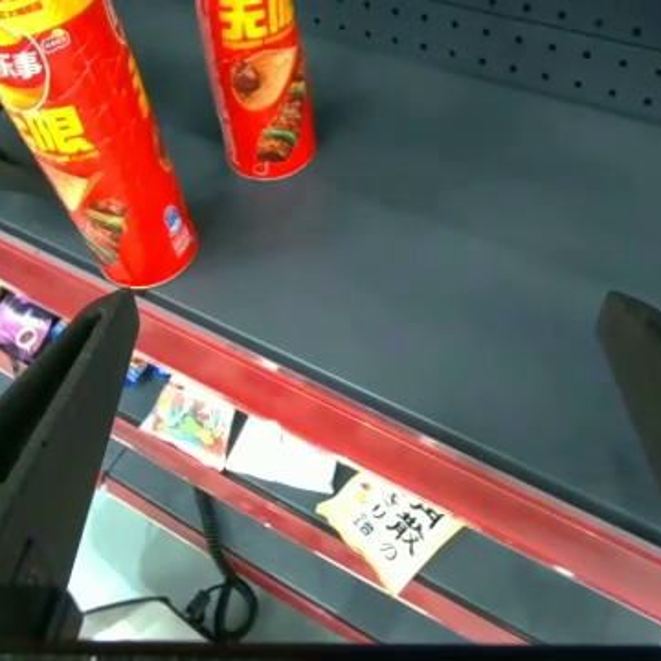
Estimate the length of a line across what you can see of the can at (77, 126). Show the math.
Physical span ≈ 6.3 cm
Edge pixels: (34, 153), (142, 88)
Span in pixels = √((142 - 34)² + (153 - 88)²) = 126 px
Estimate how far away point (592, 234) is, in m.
0.380
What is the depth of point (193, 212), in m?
0.418
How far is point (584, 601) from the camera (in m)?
0.644
